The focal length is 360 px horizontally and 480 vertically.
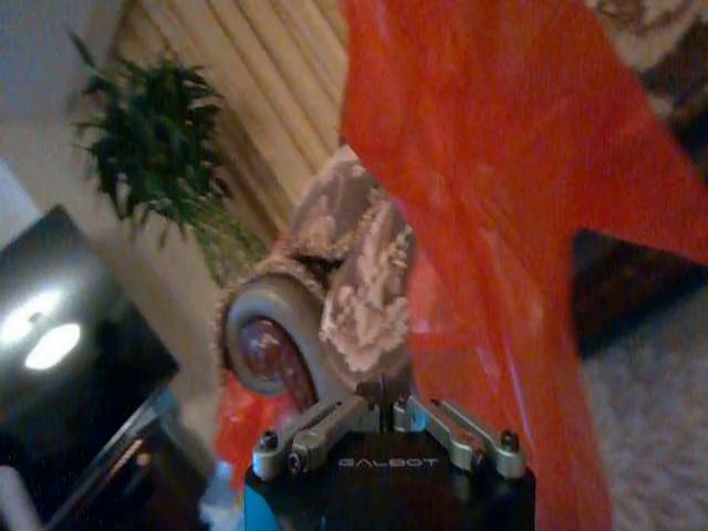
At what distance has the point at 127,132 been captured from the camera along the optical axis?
1790 mm

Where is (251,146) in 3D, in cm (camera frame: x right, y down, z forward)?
(-73.6, -65.1, 247.4)

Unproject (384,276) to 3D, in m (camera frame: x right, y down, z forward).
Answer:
(0.052, 0.005, 0.716)

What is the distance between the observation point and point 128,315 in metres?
1.986

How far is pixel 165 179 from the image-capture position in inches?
72.69

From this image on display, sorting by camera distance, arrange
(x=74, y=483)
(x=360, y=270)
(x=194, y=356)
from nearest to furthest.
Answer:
(x=360, y=270) < (x=74, y=483) < (x=194, y=356)

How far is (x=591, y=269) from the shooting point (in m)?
0.657

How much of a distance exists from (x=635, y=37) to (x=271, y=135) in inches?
86.77

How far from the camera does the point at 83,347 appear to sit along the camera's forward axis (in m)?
1.849

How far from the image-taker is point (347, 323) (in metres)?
0.771

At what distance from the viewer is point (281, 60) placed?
2.243m

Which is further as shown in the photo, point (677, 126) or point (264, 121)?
point (264, 121)

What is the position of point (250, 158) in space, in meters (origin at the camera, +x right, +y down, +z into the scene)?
(-0.751, -0.594, 2.501)

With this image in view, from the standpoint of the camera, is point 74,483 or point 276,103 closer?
point 74,483

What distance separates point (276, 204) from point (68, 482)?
1.620 m

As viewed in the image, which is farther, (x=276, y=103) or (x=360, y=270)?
(x=276, y=103)

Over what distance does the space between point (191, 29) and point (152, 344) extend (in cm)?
153.8

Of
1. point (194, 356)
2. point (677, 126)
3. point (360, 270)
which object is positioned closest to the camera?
point (677, 126)

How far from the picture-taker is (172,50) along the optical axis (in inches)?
94.53

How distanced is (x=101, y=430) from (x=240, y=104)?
165.3 centimetres

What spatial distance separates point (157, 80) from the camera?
1769 millimetres

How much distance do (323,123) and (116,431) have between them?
175.9 centimetres

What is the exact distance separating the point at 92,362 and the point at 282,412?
4.456 ft
